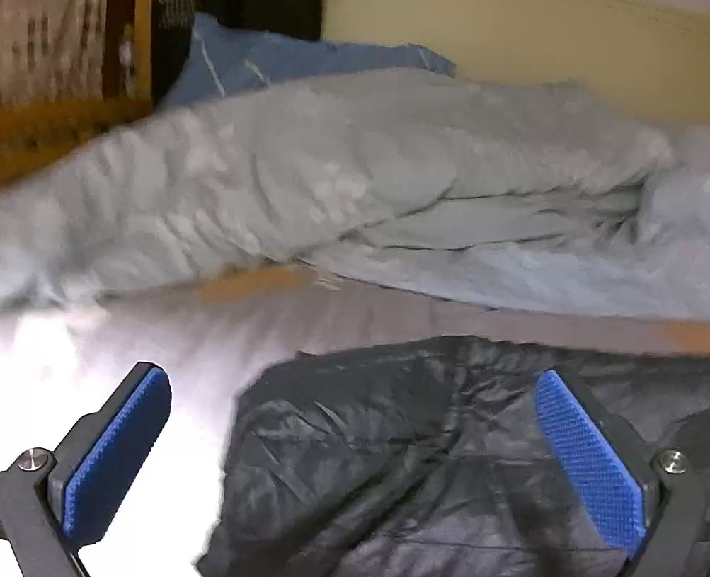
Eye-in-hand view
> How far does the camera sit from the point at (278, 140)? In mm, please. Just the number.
621
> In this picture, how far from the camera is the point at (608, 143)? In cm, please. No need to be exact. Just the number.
64
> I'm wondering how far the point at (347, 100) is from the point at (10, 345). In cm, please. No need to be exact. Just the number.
59
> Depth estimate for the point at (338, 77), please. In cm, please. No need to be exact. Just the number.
70
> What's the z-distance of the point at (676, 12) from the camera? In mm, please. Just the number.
711
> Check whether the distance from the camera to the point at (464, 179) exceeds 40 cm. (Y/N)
Y
